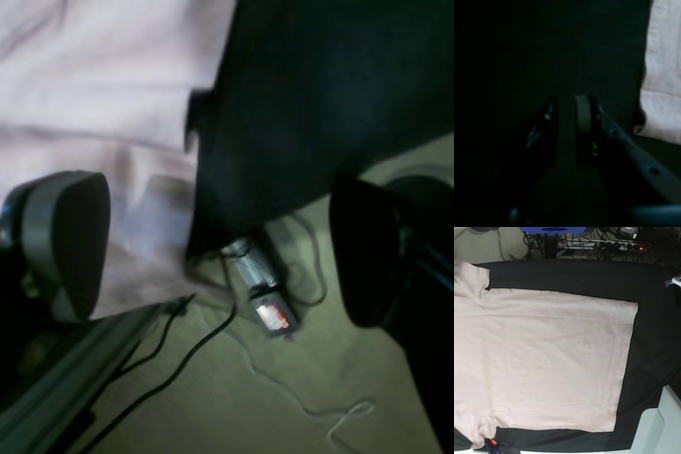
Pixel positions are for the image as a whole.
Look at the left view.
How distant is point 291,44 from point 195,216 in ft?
0.216

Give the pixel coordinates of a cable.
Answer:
(168, 383)

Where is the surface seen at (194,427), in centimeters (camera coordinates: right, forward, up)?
(-11.8, 123.5, -72.2)

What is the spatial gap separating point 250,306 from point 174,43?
93.5cm

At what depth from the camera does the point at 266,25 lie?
10.2 centimetres

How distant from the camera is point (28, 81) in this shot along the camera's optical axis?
12.9cm

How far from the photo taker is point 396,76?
0.313ft

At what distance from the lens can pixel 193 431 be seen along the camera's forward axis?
1.245 metres

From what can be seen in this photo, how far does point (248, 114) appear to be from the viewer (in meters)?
0.112

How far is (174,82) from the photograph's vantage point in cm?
11.2

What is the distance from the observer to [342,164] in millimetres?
110

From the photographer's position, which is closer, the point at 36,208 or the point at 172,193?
the point at 36,208

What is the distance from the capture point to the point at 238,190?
4.83 inches

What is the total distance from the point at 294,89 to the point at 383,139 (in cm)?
3.0

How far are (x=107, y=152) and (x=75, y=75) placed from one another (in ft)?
0.096

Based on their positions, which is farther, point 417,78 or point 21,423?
point 21,423

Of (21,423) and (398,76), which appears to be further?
(21,423)

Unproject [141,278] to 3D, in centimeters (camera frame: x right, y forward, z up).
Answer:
(-3.6, 14.5, -2.2)
